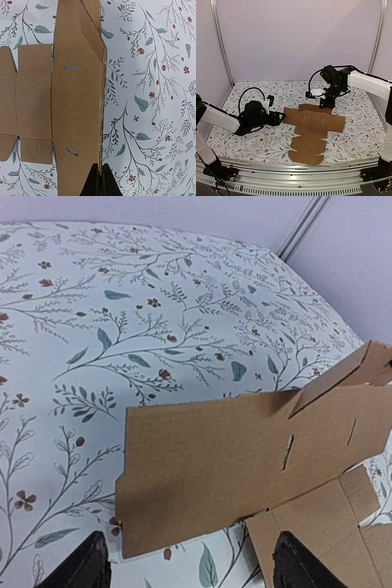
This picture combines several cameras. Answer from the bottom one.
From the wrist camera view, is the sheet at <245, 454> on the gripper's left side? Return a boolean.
False

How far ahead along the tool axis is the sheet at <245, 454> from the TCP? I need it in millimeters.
Around 82 millimeters

